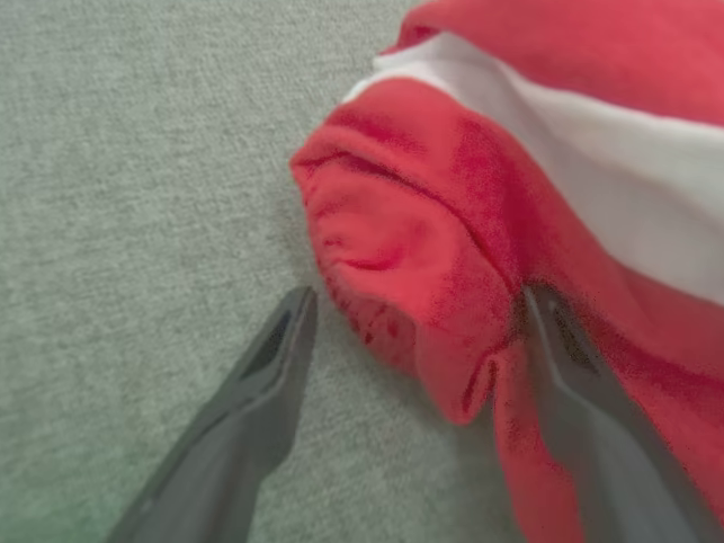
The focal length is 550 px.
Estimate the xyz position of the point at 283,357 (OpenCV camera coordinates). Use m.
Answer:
(-0.012, 0.014, 0.089)

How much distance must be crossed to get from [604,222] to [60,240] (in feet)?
0.316

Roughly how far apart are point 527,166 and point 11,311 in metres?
0.091

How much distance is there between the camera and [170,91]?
13.1cm

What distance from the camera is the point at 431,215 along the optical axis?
0.090 meters

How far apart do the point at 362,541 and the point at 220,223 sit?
2.64 inches

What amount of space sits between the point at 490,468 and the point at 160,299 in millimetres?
70

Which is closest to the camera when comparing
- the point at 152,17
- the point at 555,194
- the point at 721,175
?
the point at 721,175

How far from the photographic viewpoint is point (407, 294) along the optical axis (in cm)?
8.8

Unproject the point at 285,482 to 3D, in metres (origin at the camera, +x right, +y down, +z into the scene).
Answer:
(-0.013, 0.036, 0.092)

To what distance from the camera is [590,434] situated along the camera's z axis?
7.1 cm

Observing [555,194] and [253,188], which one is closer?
[555,194]

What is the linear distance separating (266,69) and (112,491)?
0.104 meters

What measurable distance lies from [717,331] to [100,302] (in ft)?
0.337

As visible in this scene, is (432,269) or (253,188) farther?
(253,188)

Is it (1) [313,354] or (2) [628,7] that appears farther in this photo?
(1) [313,354]

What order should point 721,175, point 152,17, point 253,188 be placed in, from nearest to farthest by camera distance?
point 721,175, point 253,188, point 152,17

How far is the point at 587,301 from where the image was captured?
0.304 ft

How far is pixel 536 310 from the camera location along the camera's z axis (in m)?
0.092

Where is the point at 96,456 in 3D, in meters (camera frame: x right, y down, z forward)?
(-0.041, 0.029, 0.087)

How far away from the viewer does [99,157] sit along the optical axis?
0.382 feet

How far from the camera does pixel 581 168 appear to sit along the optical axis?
3.20 inches

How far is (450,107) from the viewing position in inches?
3.63
